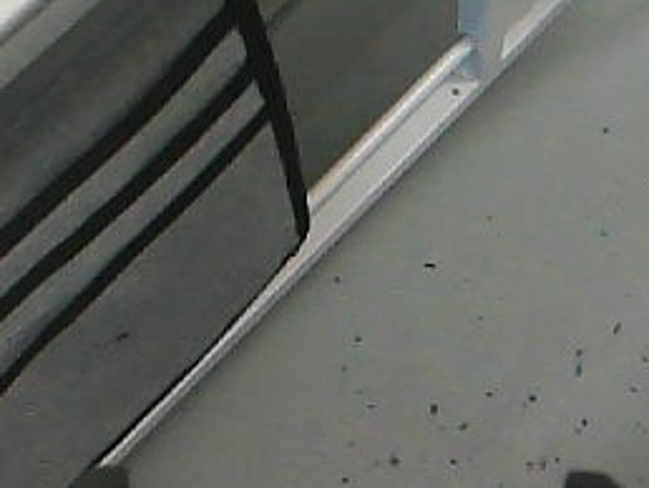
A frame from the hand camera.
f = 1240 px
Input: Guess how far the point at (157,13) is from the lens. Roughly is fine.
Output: about 39 cm
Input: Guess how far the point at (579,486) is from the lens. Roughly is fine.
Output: about 11 cm
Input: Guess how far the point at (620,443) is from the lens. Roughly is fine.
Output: about 102 cm
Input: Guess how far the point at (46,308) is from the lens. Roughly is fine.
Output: about 45 cm
